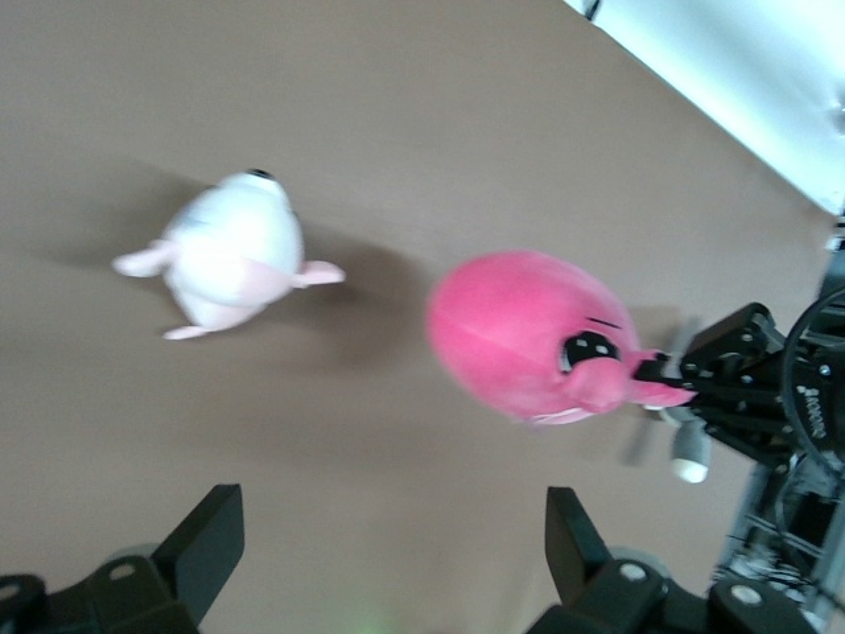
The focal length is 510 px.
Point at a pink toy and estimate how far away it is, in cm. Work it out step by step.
Position in the image: (549, 330)
Endpoints: (485, 402), (617, 299)
Size in the image = √((617 − 485)² + (402 − 299)²) = 167 px
True size ≈ 14.2 cm
Distance = focal length × true size / size in the image = 510 × 14.2 / 167 = 43.4 cm
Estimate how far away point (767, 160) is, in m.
0.924
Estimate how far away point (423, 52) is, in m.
0.593
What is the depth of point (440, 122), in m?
0.619
